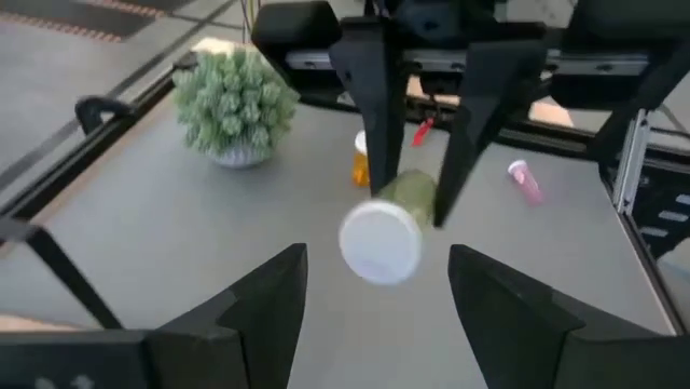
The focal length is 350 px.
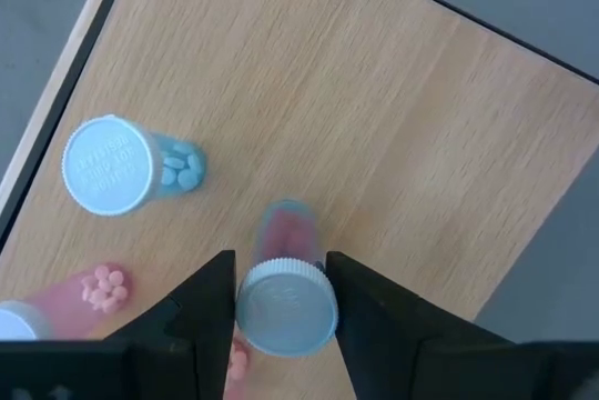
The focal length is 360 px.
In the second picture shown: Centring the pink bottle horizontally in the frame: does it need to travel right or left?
Right
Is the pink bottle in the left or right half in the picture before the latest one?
Right
